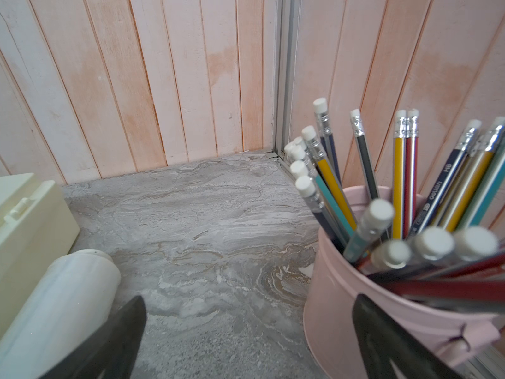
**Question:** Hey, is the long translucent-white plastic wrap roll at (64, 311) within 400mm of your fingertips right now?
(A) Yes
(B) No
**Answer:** A

